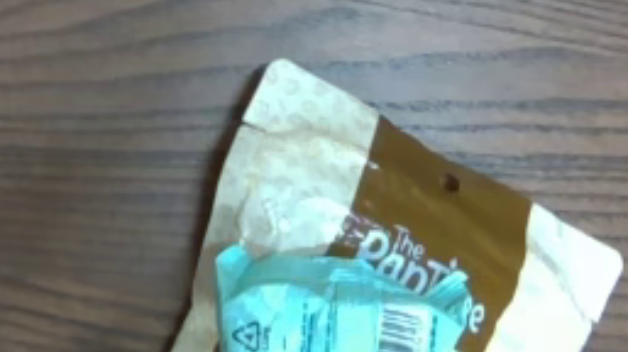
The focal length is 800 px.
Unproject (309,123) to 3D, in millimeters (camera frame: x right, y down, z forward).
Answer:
(-3, -18, 273)

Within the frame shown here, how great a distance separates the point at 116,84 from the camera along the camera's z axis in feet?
0.95

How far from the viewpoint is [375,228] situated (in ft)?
0.88

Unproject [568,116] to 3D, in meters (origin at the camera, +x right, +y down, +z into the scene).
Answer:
(0.094, -0.023, 0.314)

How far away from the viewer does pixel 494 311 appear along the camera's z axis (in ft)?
0.93

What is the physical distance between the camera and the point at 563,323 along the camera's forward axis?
0.30 metres

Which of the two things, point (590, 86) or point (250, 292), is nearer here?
point (250, 292)

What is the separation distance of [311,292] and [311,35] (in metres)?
0.10

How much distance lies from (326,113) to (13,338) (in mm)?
142

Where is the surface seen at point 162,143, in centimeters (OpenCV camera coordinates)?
(-5.7, -1.2, 29.1)

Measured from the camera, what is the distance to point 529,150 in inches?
12.28

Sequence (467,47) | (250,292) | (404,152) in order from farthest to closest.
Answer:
(467,47) → (404,152) → (250,292)

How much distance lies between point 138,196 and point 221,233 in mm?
39

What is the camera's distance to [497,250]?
28.8cm

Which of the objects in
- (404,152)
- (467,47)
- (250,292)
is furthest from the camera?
(467,47)

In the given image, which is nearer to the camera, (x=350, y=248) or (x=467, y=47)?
(x=350, y=248)

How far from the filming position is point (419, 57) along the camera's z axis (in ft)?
1.00

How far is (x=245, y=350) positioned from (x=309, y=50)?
4.57 inches

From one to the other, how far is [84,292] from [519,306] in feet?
0.51

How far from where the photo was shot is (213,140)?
294mm

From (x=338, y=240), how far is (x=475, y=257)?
5.0cm

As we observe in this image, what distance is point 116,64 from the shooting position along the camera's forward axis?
28.8 cm

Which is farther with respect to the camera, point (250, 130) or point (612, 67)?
point (612, 67)
